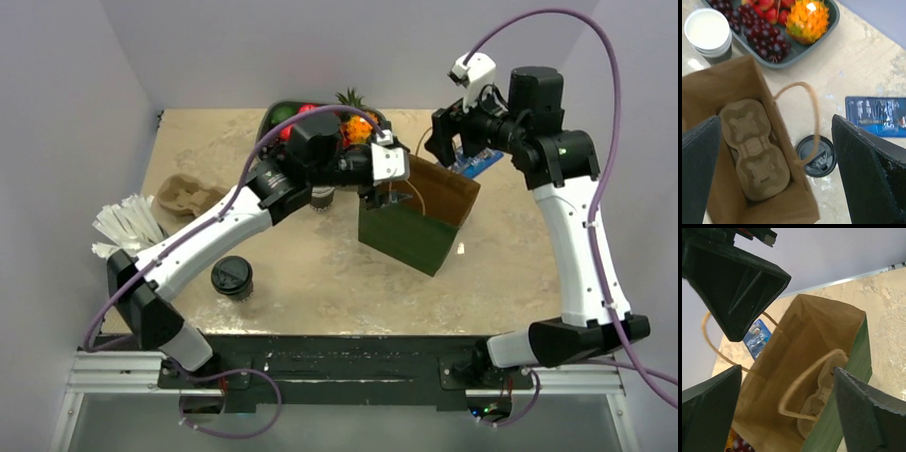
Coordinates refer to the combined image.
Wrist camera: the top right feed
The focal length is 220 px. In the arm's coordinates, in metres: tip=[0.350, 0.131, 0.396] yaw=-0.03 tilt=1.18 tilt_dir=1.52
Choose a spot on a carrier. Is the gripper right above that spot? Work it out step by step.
Carrier: pixel (754, 148)
Where the gripper would land: (767, 148)
Gap right in the image ~ -0.028 m
Gap up in the image ~ -0.001 m
Image right, in the arm's axes = (cos(yaw), sin(yaw)) = (cos(-0.03), sin(-0.03)) = (1.000, -0.030)
Image up, in the arm's axes = (-sin(yaw), cos(yaw)) = (0.030, 1.000)
Move = gap right * image right + gap up * image up = -0.028 * (1.000, -0.030) + (-0.001) * (0.030, 1.000) = (-0.028, 0.000) m
Goal = tip + move = (0.350, 0.131) + (-0.028, 0.000) = (0.322, 0.131) m
Distance to move = sqrt((-0.028)**2 + 0.000**2) = 0.028 m
Lined up (within 0.02 m)? 0.028 >= 0.02, so no
